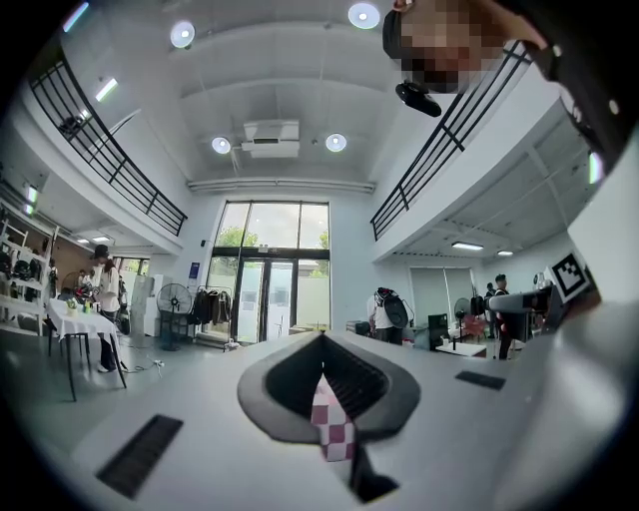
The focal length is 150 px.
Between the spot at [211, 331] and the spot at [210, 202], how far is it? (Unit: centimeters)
About 407.8 centimeters, straight-line.
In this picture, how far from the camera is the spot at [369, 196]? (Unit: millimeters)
Its depth is about 4825 millimeters.
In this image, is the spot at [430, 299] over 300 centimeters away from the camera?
Yes
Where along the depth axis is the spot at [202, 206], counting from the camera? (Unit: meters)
The camera is 4.128 meters from the spot at [202, 206].
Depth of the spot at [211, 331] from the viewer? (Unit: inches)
133.7 inches, roughly.
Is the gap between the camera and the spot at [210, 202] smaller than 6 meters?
Yes
